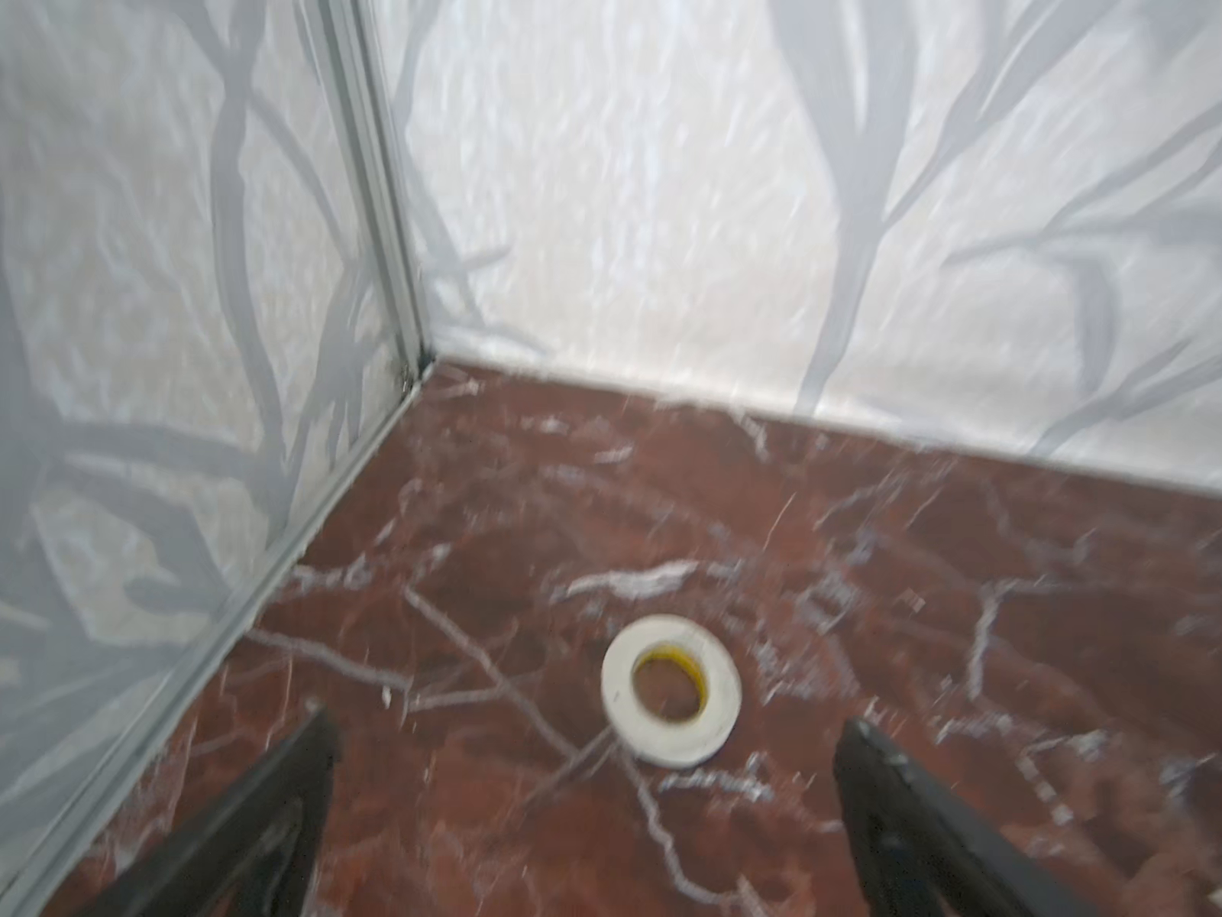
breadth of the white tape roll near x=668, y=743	0.08 m
